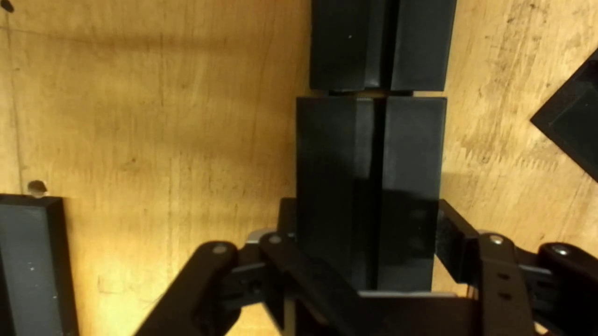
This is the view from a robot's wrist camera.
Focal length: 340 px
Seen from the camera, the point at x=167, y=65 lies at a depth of 6.6 in.
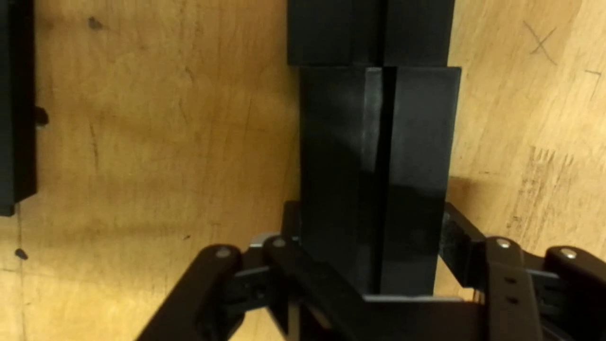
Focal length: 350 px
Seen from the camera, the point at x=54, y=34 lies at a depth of 5.7 in.
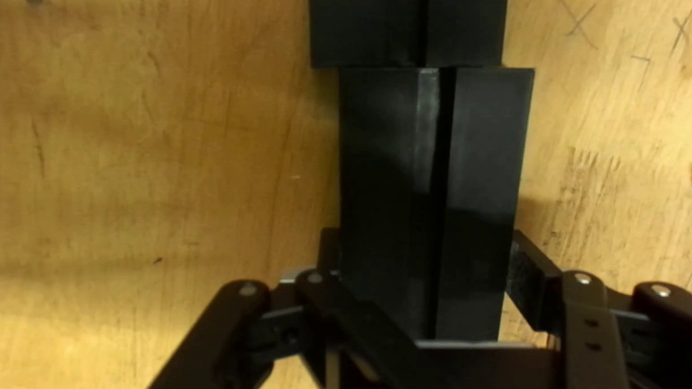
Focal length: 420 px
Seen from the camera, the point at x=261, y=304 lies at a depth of 4.2 in.
